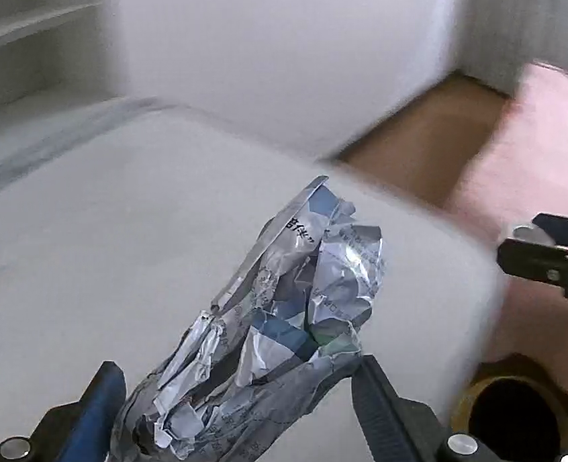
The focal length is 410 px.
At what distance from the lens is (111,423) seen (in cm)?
9.4

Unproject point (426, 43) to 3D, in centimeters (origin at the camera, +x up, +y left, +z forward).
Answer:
(93.2, -72.8, 182.0)

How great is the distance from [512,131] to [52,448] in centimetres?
124.5

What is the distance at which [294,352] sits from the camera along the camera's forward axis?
112 millimetres

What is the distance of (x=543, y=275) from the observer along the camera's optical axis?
168 millimetres

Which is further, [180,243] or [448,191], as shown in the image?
[448,191]

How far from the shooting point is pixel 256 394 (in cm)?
10.6

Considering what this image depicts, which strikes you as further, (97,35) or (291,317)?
(97,35)

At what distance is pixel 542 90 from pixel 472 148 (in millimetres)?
457

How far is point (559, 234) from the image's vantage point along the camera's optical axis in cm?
21.4

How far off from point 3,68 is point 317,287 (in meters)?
0.547

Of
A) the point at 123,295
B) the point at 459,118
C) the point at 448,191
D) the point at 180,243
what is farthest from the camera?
the point at 459,118

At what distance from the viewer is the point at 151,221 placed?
296 mm

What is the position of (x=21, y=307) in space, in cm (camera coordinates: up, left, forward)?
(-4.8, 16.9, 22.5)

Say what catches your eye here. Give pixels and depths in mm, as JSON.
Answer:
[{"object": "crumpled foil wrapper", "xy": [265, 336], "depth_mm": 112}, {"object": "white table", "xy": [70, 241], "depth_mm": 274}, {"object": "bin", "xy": [509, 420], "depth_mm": 688}]

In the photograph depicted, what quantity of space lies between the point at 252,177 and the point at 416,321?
180mm

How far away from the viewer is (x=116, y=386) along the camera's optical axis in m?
0.102

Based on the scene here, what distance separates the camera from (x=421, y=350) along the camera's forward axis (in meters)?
0.229
